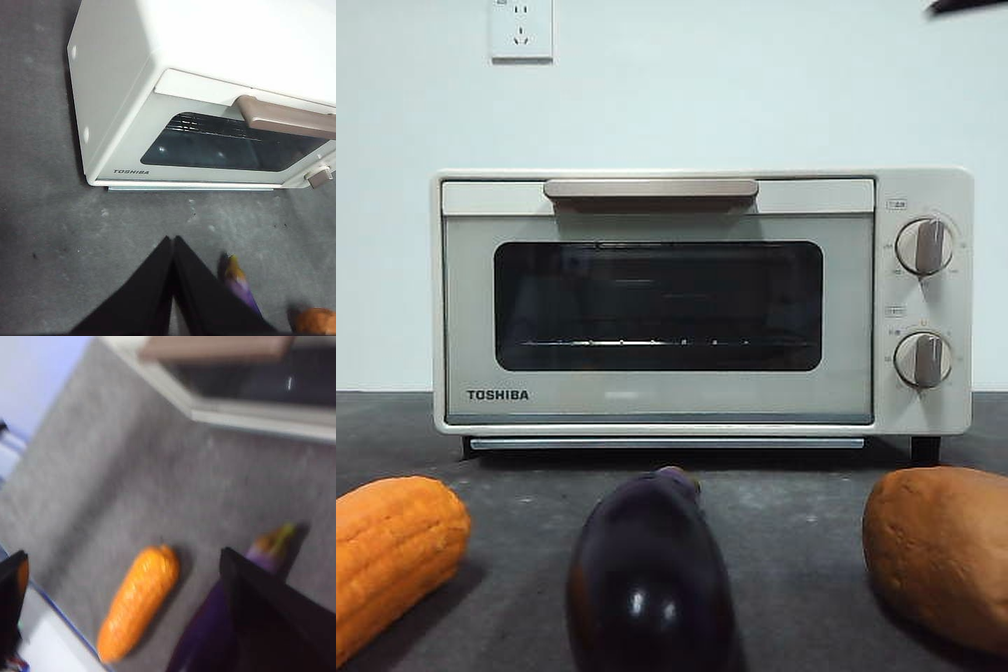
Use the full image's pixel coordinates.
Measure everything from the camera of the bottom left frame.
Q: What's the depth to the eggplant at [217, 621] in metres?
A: 0.327 metres
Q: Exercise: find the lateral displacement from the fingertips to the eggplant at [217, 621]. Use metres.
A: 0.081 metres to the right
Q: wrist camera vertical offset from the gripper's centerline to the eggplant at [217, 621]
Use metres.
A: 0.168 metres down
